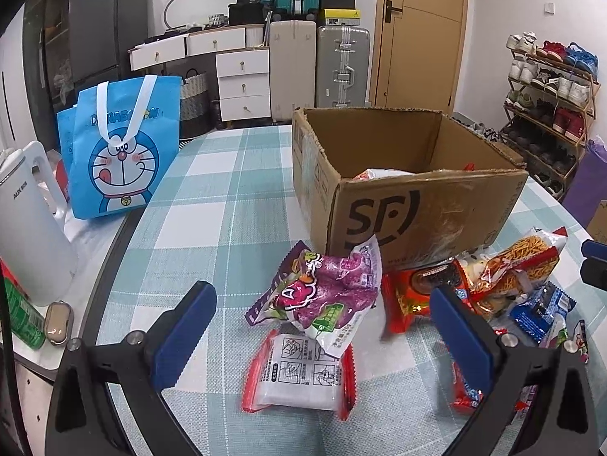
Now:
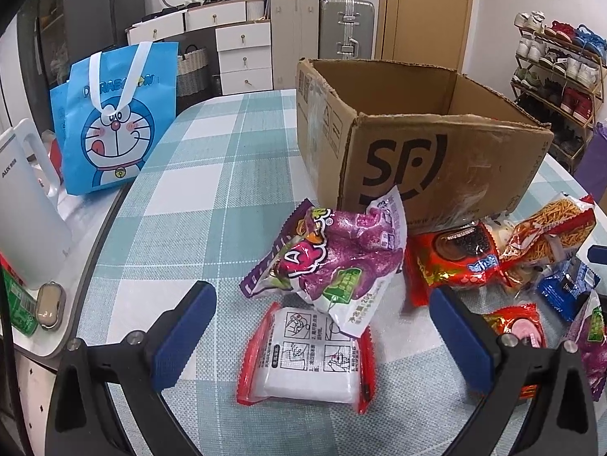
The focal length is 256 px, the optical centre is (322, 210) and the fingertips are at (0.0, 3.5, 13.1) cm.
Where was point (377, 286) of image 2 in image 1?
[355, 319]
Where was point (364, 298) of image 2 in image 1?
[345, 328]
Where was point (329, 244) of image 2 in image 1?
[318, 283]
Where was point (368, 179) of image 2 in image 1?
[351, 229]
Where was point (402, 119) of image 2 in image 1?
[378, 182]
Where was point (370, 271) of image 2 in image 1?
[350, 306]
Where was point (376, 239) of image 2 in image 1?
[357, 279]
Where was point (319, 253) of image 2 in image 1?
[310, 290]
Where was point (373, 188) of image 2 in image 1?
[355, 236]
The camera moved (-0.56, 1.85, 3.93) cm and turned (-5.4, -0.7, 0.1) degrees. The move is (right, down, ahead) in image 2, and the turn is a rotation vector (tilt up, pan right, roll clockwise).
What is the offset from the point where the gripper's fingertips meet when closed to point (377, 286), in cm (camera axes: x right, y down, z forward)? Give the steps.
Same point in image 1: (355, 319)
Lens distortion: small
Without the rotation = (355, 319) rotated by (5.4, 0.7, -0.1) degrees = (357, 292)
Disparity in x = 357 - 377 = -20 px
Pixels from centre = 357 - 322 = 35 px
Depth = (focal length · move right - pixels from centre · move ahead) / disparity = (256 · (-0.56) - 35 · 3.93) / (-20) = (-143.36 - 137.55) / (-20) = -280.91 / (-20) = 14.0 cm
Right of the camera ≈ 3.2 cm
Down from the camera ≈ 4.4 cm
From the fingertips = (right, down, depth) - fingertips = (3.2, 4.4, 14.0) - (0.0, 3.5, 13.1) = (3.2, 0.9, 0.9) cm
Between the fingers? maybe
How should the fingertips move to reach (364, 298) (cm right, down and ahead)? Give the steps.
Same point in image 1: (345, 328)
Lens distortion: small
Without the rotation = (345, 328) rotated by (5.4, 0.7, -0.1) degrees = (347, 300)
Disparity in x = 347 - 364 = -17 px
Pixels from centre = 347 - 322 = 25 px
Depth = (focal length · move right - pixels from centre · move ahead) / disparity = (256 · (-0.56) - 25 · 3.93) / (-17) = (-143.36 - 98.25) / (-17) = -241.61 / (-17) = 14.2 cm
Right of the camera ≈ 2.5 cm
Down from the camera ≈ 5.2 cm
From the fingertips = (right, down, depth) - fingertips = (2.5, 5.2, 14.2) - (0.0, 3.5, 13.1) = (2.5, 1.7, 1.1) cm
Between the fingers? no
